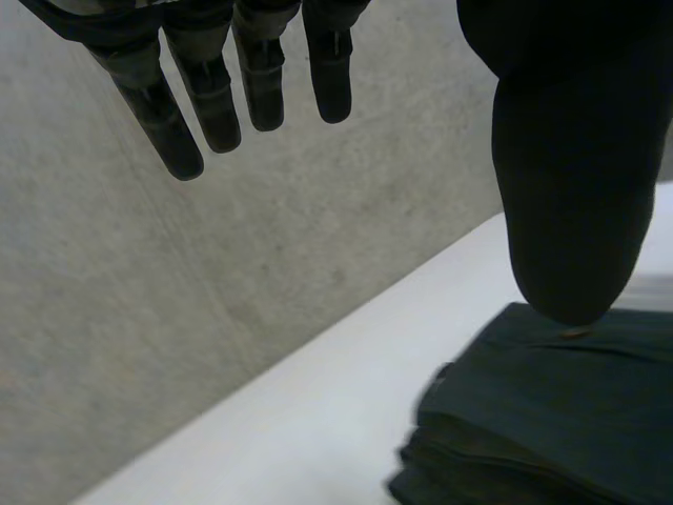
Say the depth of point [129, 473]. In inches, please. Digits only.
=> 22.0
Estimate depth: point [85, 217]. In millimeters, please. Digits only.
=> 571
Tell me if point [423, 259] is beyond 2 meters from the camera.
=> No
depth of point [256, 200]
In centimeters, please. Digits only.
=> 68.4
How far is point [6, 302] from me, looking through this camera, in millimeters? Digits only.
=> 528
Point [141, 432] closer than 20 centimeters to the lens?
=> No
